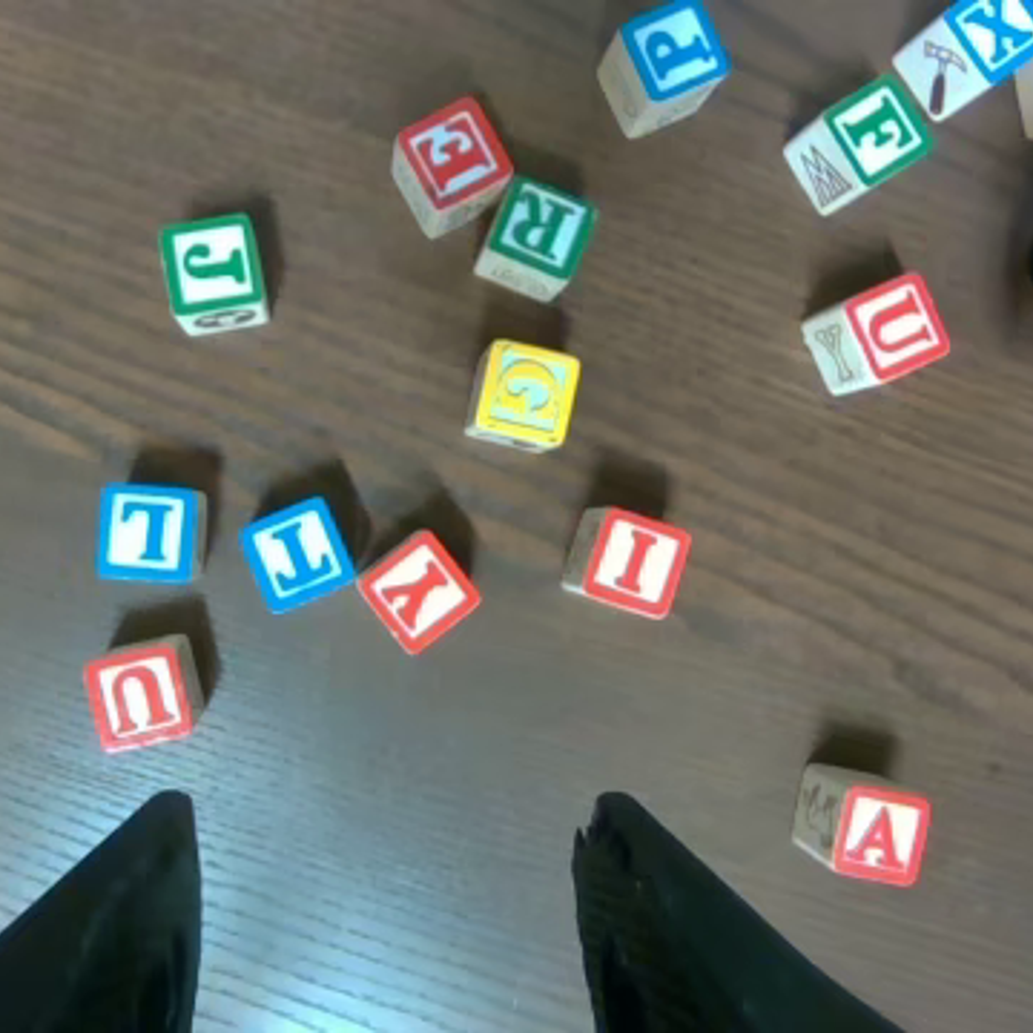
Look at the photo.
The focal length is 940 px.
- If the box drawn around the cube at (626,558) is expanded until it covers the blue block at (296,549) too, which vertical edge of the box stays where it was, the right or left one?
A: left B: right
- B
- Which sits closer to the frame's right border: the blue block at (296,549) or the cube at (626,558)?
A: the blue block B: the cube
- B
